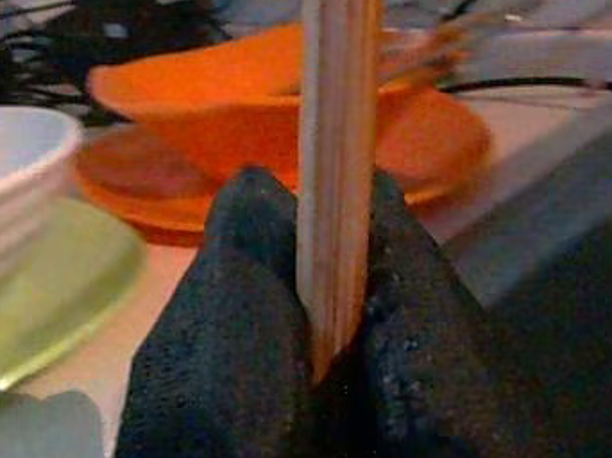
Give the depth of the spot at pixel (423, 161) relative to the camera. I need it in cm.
around 35.2 cm
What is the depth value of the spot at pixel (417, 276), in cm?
around 7.0 cm
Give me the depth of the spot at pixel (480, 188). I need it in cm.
around 33.5 cm
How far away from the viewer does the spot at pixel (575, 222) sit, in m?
around 0.299 m
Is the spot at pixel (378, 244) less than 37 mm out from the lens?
no
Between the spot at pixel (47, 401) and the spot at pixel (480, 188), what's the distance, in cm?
around 20.8 cm
